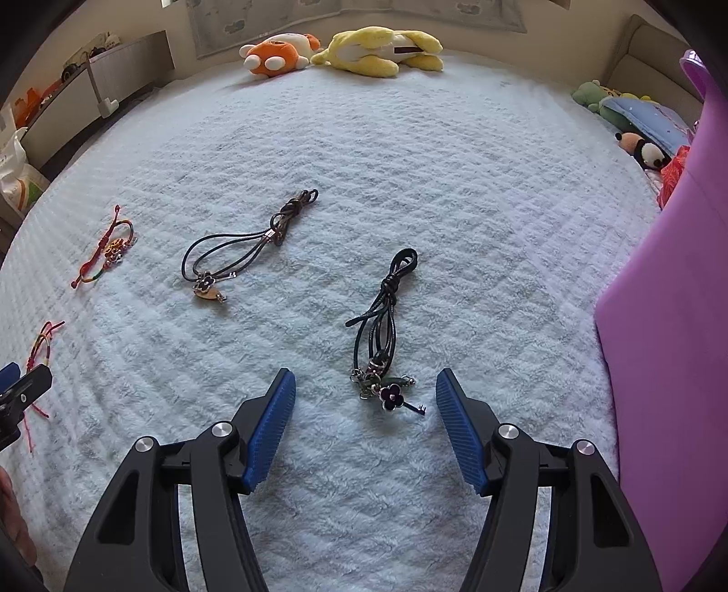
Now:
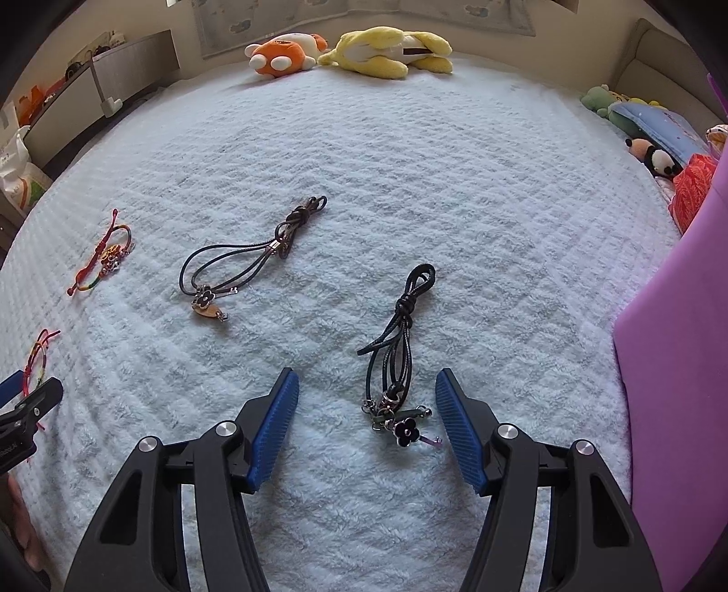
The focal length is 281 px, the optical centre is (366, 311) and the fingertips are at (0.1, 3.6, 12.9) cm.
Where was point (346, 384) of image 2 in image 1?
[336, 355]
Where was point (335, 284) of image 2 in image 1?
[325, 268]
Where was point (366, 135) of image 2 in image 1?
[355, 132]
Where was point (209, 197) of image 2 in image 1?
[208, 192]
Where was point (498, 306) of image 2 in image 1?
[478, 287]
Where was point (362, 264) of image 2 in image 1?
[350, 250]
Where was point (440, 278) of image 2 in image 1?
[422, 262]
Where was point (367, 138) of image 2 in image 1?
[357, 135]
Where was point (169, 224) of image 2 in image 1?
[170, 218]
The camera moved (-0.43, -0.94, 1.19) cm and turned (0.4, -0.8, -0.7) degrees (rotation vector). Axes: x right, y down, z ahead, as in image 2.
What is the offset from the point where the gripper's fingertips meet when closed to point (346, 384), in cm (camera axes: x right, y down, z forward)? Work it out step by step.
Same point in image 1: (336, 355)
Lens distortion: small
Without the rotation = (336, 355) rotated by (-0.4, 0.8, 0.7) degrees = (339, 357)
Parallax in y = 357 − 384 = -27 px
Pixels from centre = 357 − 311 = 46 px
Depth = (focal length × move down − pixels from centre × move ahead) / parallax = (281 × (-0.94) − 46 × 1.19) / (-27) = (-264.14 − 54.74) / (-27) = -318.88 / (-27) = 11.8 cm
Right of the camera = (x − centre x) × depth / focal length = (346 − 366) × 11.8 / 281 = -0.8 cm
Down from the camera = (y − centre y) × depth / focal length = (384 − 311) × 11.8 / 281 = 3.1 cm
From the fingertips = (right, down, depth) − fingertips = (-0.8, 3.1, 11.8) − (0.1, 3.6, 12.9) = (-0.9, -0.5, -1.1) cm
Between the fingers? yes
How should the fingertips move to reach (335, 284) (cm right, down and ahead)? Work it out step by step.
Same point in image 1: (325, 268)
Lens distortion: too large to triangulate
Depth ≈ 14.2 cm
Right of the camera = (x − centre x) × depth / focal length = (335 − 366) × 14.2 / 281 = -1.6 cm
Down from the camera = (y − centre y) × depth / focal length = (284 − 311) × 14.2 / 281 = -1.4 cm
From the fingertips = (right, down, depth) − fingertips = (-1.6, -1.4, 14.2) − (0.1, 3.6, 12.9) = (-1.7, -5.0, 1.3) cm
Between the fingers? no
